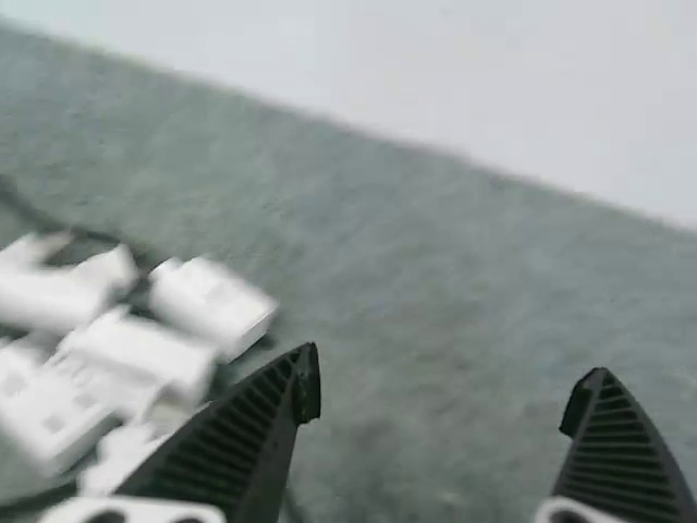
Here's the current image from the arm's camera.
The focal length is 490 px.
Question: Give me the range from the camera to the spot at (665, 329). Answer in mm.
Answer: It's roughly 325mm from the lens.

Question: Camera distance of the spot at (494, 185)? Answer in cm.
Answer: About 38.6cm.

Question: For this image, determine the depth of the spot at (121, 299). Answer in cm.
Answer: I'd say 22.2cm.

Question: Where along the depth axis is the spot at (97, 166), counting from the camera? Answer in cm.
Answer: Looks like 27.4cm.

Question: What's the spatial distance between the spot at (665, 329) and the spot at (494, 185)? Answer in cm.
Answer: Straight line: 15.4cm.

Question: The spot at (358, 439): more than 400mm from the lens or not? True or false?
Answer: false

